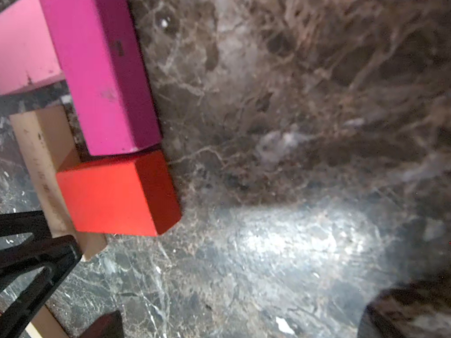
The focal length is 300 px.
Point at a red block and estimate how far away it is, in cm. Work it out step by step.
Location: (120, 197)
Edges: (110, 158), (127, 234)
Span in pixels = √((127 - 110)² + (234 - 158)²) = 78 px
True span ≈ 3.0 cm
Depth = focal length · true span / span in pixels = 300 · 3.0 / 78 = 11.5 cm
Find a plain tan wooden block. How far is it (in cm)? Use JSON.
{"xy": [41, 127], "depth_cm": 13.7}
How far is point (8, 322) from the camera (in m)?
0.132
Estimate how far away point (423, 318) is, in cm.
8.6
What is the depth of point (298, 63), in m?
0.082
